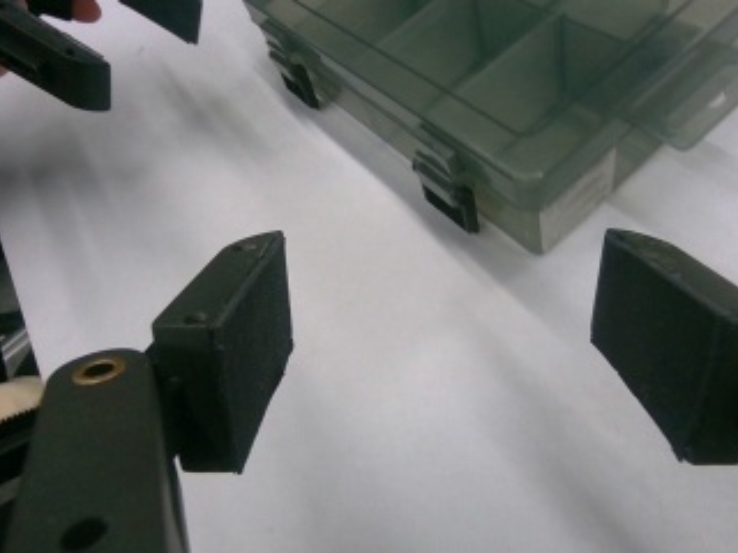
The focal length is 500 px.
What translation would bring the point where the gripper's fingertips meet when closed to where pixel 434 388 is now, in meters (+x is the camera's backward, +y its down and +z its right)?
(-0.056, 0.031, 0.005)

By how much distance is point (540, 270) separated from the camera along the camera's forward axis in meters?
0.174

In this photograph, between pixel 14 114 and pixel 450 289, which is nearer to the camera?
pixel 450 289

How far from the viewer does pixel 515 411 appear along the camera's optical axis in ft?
0.505

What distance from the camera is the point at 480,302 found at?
0.176 meters

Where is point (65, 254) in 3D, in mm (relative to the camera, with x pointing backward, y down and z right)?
(-274, -11, -158)

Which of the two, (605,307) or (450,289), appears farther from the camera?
(450,289)

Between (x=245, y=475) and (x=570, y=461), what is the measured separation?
0.356 ft

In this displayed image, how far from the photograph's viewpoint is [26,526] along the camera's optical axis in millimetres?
50

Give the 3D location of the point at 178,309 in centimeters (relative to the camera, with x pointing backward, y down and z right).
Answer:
(-7.6, 0.5, -2.8)

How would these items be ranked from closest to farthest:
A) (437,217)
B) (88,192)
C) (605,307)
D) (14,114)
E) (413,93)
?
(605,307) < (413,93) < (437,217) < (88,192) < (14,114)

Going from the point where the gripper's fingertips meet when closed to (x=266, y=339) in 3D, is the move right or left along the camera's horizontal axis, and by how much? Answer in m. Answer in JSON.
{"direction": "left", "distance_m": 0.036}

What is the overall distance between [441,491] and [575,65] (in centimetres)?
15.9

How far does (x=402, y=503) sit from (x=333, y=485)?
0.024 m

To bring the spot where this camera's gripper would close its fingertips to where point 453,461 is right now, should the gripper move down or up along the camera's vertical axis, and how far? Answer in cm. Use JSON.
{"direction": "down", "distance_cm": 5.1}

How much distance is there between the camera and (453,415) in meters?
0.160

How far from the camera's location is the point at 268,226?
231mm

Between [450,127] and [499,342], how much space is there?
7.2 centimetres

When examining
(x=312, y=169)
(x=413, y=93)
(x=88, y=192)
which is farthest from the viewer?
(x=88, y=192)

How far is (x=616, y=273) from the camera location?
0.304 feet

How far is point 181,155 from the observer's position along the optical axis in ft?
0.920

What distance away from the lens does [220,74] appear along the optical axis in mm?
306

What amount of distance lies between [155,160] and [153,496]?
0.267m

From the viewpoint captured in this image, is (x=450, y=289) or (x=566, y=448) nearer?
(x=566, y=448)

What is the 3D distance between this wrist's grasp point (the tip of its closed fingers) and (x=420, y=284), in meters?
0.077

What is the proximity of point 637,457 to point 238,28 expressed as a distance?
323mm

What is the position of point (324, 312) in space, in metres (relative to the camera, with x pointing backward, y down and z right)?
(-0.198, 0.014, -0.017)
